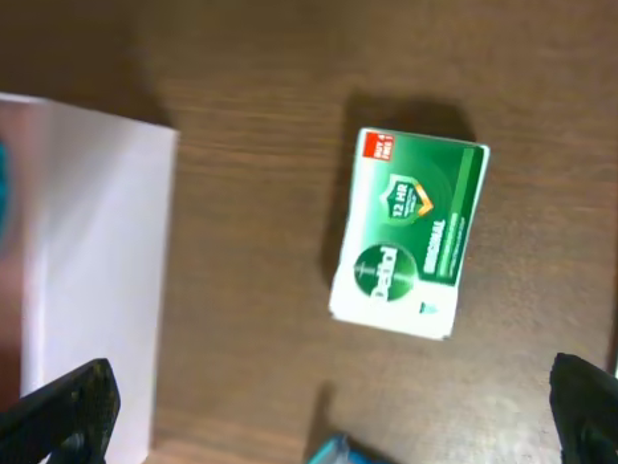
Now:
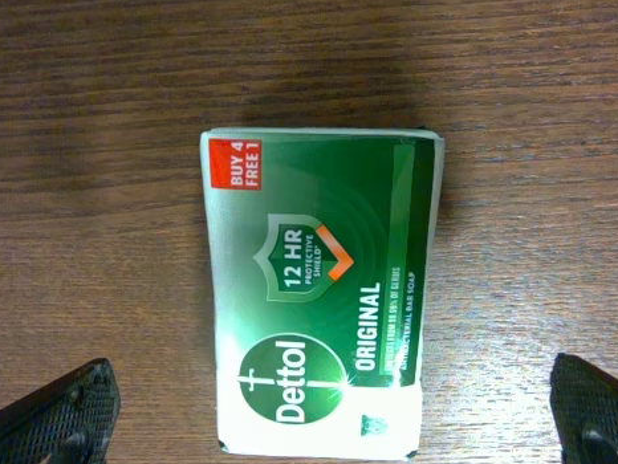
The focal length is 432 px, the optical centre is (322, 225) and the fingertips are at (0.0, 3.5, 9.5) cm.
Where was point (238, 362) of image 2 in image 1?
[356, 257]
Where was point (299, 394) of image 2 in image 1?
[387, 281]
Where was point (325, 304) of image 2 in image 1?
[412, 229]
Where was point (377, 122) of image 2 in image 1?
[456, 137]
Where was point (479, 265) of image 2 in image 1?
[500, 236]
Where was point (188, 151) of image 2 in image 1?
[336, 141]
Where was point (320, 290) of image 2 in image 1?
[411, 220]
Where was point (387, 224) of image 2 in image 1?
[454, 189]
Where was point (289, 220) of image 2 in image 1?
[402, 179]
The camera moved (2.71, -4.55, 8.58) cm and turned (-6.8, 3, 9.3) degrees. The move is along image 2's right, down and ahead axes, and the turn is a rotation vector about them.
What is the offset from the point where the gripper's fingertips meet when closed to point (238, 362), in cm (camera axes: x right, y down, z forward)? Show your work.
In image 1: (356, 257)
Lens distortion: small
Without the rotation = (356, 257) rotated by (6.8, -3, -9.3) degrees = (334, 202)
Shift in y = 202 - 362 = -160 px
Pixels from centre = 202 - 225 = -23 px
Depth = (focal length * move down - pixels from centre * move ahead) / shift = (432 * (-4.55) - (-23) * 8.58) / (-160) = (-1965.6 - (-197.34)) / (-160) = -1768.26 / (-160) = 11.1 cm
Right of the camera = (x - centre x) * depth / focal length = (238 - 322) * 11.1 / 432 = -2.2 cm
Down from the camera = (y - centre y) * depth / focal length = (362 - 225) * 11.1 / 432 = 3.5 cm
Offset = (right, down, depth) - fingertips = (-2.2, 3.5, 11.1) - (0.0, 3.5, 9.5) = (-2.2, 0.0, 1.6) cm
Between the fingers? maybe
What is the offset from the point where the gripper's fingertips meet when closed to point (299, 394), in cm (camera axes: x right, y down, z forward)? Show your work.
In image 1: (387, 281)
Lens distortion: small
Without the rotation = (387, 281) rotated by (6.8, -3, -9.3) degrees = (368, 220)
Shift in y = 220 - 394 = -174 px
Pixels from centre = 220 - 225 = -5 px
Depth = (focal length * move down - pixels from centre * move ahead) / shift = (432 * (-4.55) - (-5) * 8.58) / (-174) = (-1965.6 - (-42.9)) / (-174) = -1922.7 / (-174) = 11.1 cm
Right of the camera = (x - centre x) * depth / focal length = (299 - 322) * 11.1 / 432 = -0.6 cm
Down from the camera = (y - centre y) * depth / focal length = (394 - 225) * 11.1 / 432 = 4.3 cm
Offset = (right, down, depth) - fingertips = (-0.6, 4.3, 11.1) - (0.0, 3.5, 9.5) = (-0.6, 0.8, 1.6) cm
Between the fingers? maybe
